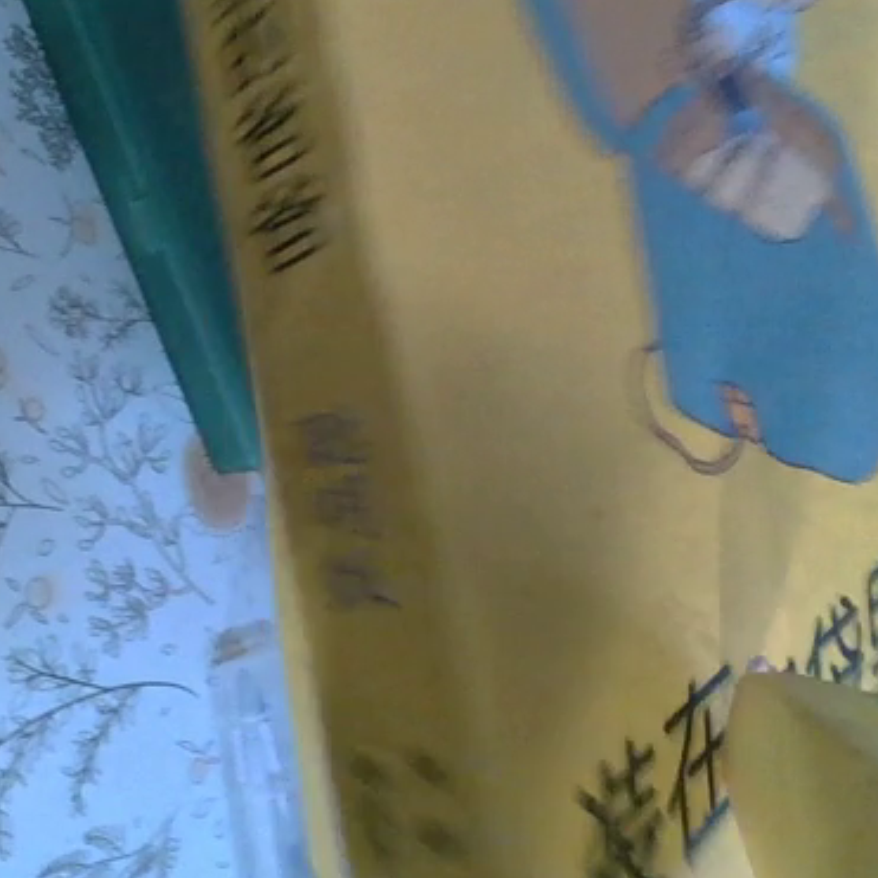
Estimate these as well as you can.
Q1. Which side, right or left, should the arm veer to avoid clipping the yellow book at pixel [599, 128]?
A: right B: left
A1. B: left

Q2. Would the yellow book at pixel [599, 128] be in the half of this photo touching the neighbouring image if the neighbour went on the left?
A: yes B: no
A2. B: no

